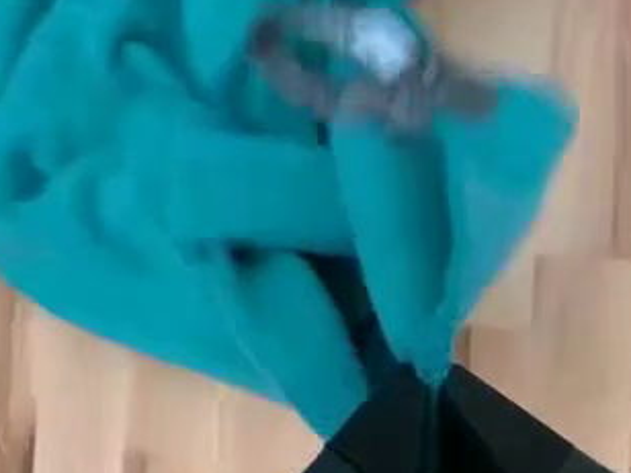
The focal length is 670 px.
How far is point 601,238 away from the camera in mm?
285

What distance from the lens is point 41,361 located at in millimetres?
339

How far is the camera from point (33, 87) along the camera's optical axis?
31.5 cm

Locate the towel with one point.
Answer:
(398, 351)

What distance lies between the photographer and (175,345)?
0.291m

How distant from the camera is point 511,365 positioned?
285mm

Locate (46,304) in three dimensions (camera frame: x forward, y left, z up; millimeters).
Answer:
(313, 123, -31)

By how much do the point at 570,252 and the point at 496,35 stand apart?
0.355 ft

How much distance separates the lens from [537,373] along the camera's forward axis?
0.283 meters

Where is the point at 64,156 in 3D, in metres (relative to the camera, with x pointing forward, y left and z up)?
(0.315, 0.113, 0.036)

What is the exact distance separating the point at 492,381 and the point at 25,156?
0.780 ft

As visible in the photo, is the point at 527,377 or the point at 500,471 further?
the point at 527,377

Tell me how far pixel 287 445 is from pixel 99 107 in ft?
0.575

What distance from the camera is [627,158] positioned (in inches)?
11.36

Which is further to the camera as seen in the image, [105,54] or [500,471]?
[105,54]

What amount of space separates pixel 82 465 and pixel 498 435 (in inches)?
11.80

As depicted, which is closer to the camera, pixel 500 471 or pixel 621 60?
pixel 500 471

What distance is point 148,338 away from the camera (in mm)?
296
